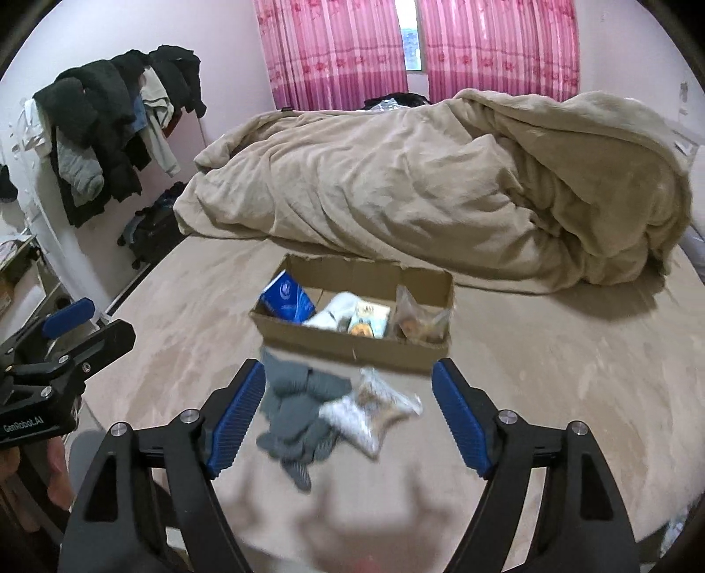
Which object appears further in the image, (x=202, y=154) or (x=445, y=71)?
(x=445, y=71)

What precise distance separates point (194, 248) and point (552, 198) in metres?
0.78

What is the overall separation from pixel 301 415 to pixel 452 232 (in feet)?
1.04

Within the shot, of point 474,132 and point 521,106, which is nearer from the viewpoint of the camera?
point 521,106

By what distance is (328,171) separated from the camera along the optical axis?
46.5 cm

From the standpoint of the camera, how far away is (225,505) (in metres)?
0.22

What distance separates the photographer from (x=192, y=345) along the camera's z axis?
1.262 feet

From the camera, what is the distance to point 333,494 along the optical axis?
226 millimetres

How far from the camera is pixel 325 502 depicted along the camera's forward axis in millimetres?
221

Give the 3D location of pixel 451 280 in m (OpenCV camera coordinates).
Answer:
(0.139, -0.011, 0.350)

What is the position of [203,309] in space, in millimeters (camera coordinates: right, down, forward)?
(-264, 37, 444)

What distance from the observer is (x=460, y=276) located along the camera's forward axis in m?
0.42

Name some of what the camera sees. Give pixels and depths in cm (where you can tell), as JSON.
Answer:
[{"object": "small clear bag", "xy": [370, 412]}, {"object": "cardboard box", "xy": [352, 347], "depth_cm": 31.9}, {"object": "blue packet", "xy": [289, 300], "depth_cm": 37.2}, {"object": "small yellowish packet", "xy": [368, 319], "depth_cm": 34.0}, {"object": "heaped blanket", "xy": [419, 176], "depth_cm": 39.2}]

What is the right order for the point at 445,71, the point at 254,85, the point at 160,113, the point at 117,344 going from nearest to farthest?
the point at 117,344 < the point at 160,113 < the point at 445,71 < the point at 254,85

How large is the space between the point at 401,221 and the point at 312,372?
26.3 cm

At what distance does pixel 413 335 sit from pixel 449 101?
517mm

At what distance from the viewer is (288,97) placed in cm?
225.3

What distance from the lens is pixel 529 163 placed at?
0.34 meters
